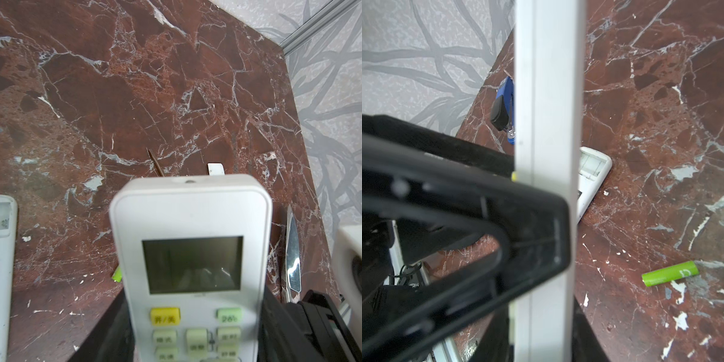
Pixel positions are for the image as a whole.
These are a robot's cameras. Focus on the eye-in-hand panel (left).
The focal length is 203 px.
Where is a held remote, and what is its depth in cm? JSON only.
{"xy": [191, 250], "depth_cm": 7.2}
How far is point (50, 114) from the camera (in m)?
0.224
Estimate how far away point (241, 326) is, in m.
0.084
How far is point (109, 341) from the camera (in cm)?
6.5
